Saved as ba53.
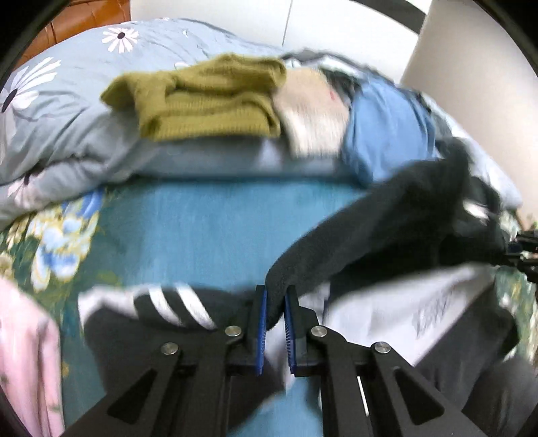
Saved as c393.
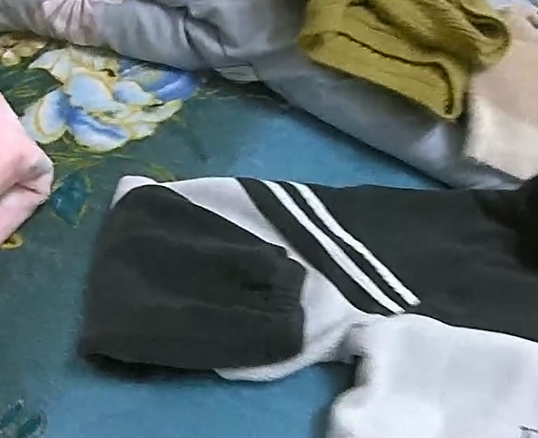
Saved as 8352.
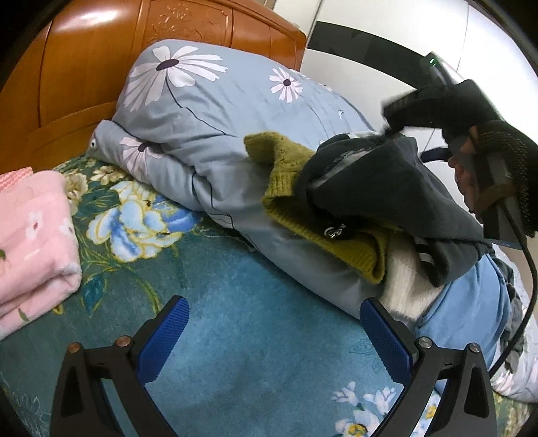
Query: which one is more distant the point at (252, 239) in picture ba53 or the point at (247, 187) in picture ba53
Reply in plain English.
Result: The point at (247, 187) in picture ba53 is deeper.
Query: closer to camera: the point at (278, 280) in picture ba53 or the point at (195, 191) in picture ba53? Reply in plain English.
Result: It's the point at (278, 280) in picture ba53.
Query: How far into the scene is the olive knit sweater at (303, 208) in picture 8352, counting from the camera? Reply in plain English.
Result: Maybe 21.1 centimetres.
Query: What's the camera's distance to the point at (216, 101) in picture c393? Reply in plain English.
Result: I'd say 48.6 centimetres.
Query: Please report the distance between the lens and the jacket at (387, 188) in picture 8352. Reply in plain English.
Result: Its depth is about 15.8 centimetres.
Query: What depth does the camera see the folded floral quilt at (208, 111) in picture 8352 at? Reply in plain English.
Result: 30.2 centimetres or so.
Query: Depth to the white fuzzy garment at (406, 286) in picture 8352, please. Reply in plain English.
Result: I'd estimate 20.1 centimetres.
